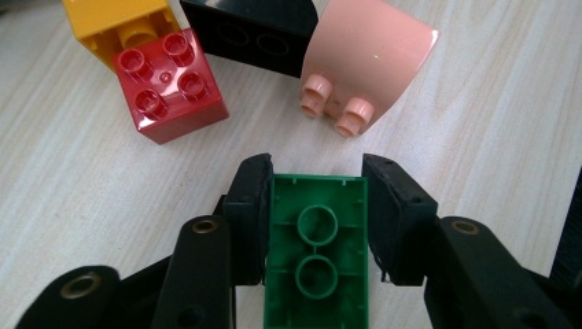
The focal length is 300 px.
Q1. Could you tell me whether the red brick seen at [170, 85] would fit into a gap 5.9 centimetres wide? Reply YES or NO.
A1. YES

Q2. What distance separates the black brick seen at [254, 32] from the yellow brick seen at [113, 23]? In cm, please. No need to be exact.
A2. 5 centimetres

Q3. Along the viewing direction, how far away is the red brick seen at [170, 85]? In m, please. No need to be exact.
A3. 0.11 metres

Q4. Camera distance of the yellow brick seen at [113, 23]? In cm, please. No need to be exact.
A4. 10 centimetres

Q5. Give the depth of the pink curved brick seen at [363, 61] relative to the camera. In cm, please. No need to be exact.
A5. 9 centimetres

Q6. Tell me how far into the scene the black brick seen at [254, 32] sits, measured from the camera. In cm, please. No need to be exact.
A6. 11 centimetres

